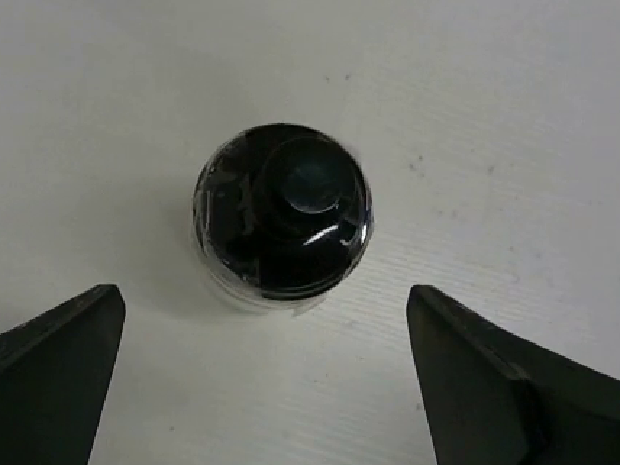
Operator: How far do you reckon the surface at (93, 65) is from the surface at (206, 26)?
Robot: 2.5 in
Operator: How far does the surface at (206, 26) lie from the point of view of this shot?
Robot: 11.8 in
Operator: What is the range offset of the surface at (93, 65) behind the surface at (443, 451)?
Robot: 6.5 in
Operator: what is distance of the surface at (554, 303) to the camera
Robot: 12.1 in
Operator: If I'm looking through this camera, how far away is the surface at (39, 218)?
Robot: 10.6 in
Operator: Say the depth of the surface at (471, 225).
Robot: 12.1 in
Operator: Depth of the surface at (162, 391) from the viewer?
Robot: 10.5 in
